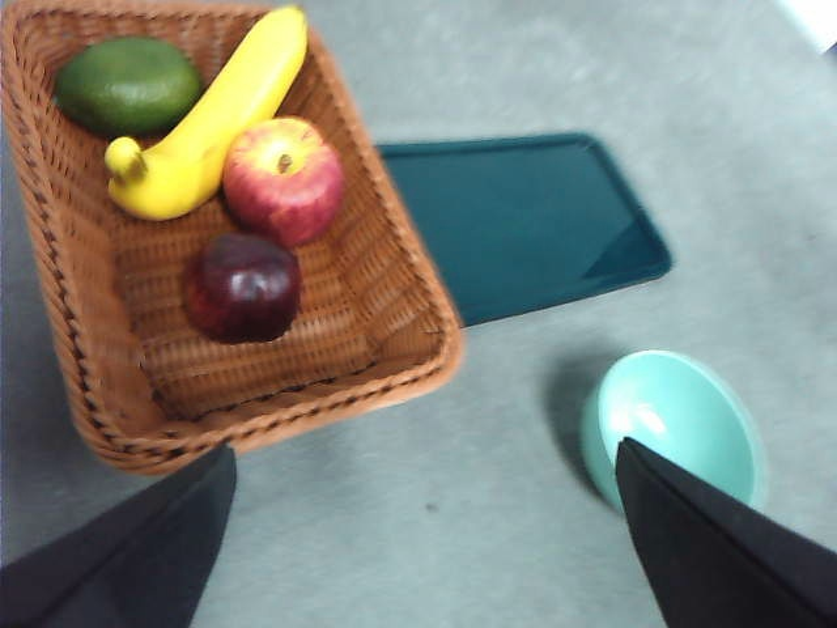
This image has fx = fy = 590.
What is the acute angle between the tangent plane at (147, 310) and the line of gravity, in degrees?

87

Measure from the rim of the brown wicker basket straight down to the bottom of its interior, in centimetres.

5.2

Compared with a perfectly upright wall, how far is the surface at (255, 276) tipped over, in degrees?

71

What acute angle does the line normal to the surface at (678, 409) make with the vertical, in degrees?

80

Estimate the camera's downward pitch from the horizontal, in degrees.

55

